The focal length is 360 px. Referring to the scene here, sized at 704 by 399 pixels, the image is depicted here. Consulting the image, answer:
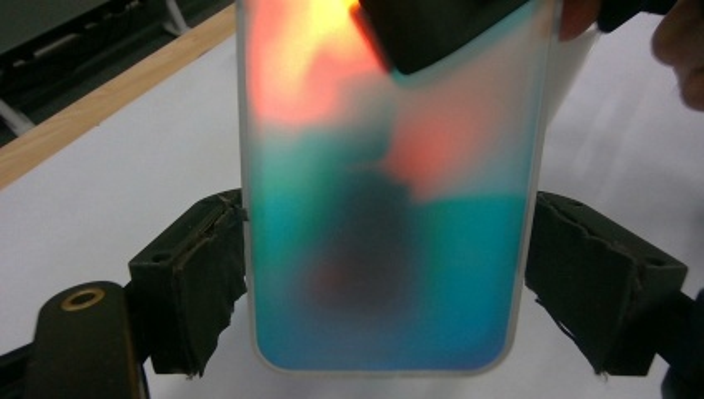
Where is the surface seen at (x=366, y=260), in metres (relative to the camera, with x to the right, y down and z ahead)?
(0.003, 0.014, 0.084)

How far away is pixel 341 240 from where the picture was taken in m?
0.08

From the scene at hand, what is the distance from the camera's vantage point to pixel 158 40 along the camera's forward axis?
169.0cm

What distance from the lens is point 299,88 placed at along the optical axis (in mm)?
85

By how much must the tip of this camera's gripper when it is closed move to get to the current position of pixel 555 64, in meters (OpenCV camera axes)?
(0.113, -0.089, 0.103)

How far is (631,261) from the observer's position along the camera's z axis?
0.06 metres

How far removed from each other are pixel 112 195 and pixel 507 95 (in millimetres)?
309

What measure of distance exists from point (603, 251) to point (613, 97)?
0.30 m

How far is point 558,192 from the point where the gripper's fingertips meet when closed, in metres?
0.19

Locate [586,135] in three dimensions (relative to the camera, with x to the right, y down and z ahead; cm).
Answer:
(18.1, -5.0, 27.5)

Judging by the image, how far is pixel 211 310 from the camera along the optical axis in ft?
0.24

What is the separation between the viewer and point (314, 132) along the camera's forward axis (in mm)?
77

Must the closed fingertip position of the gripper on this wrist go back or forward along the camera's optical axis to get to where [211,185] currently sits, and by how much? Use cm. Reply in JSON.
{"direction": "forward", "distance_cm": 16.9}

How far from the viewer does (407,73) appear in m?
0.08

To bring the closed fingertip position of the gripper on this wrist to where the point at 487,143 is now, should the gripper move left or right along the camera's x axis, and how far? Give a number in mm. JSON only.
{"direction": "right", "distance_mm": 19}

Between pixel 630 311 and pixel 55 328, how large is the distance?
9.5 centimetres

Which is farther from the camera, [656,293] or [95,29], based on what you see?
[95,29]

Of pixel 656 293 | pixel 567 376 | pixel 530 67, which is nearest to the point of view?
pixel 656 293

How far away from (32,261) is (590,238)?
336 millimetres

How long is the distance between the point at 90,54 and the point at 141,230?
1901 mm

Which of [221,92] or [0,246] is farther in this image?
[221,92]

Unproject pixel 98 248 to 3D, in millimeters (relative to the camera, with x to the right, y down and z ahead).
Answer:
(-183, 35, 258)

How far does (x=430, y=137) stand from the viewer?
0.249 ft

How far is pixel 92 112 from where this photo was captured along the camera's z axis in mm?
389

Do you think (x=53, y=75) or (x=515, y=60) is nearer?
(x=515, y=60)

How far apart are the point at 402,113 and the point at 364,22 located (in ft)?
0.07

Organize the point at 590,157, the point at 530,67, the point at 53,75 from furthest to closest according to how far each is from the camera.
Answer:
1. the point at 53,75
2. the point at 590,157
3. the point at 530,67
